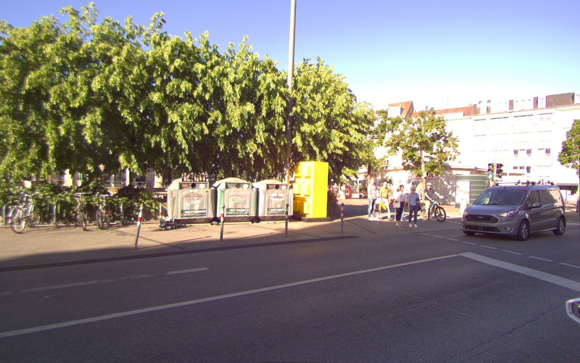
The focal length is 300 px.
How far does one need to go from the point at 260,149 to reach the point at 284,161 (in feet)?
4.48

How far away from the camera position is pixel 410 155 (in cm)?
2412

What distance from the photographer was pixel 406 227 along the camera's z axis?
12.5m

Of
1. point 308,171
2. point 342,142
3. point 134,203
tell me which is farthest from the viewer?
point 342,142

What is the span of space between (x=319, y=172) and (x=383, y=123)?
74.1 ft

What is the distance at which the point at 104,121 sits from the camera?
32.6 feet

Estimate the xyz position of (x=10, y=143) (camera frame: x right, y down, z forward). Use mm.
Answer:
(-7708, -1061, 8124)

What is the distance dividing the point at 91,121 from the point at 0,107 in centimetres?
257

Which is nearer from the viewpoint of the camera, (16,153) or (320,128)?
(16,153)

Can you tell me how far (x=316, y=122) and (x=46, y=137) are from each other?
988cm

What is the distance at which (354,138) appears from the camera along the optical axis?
44.2 ft

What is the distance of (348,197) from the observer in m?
39.9

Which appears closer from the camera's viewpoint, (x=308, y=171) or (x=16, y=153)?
(x=16, y=153)

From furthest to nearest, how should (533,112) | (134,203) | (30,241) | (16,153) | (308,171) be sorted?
(533,112)
(308,171)
(134,203)
(16,153)
(30,241)

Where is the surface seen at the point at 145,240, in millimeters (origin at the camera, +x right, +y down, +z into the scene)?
(-4129, 1521, 8363)

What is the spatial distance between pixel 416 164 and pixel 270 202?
17950mm

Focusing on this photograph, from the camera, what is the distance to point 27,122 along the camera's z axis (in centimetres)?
934

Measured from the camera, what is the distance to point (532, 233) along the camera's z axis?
11.2 metres

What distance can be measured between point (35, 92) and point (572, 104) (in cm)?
7348

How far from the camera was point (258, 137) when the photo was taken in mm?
11385

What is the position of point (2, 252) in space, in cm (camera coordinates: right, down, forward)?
(-651, 147, 667)

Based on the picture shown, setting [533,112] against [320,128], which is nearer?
[320,128]

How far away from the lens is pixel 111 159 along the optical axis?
10.4 m
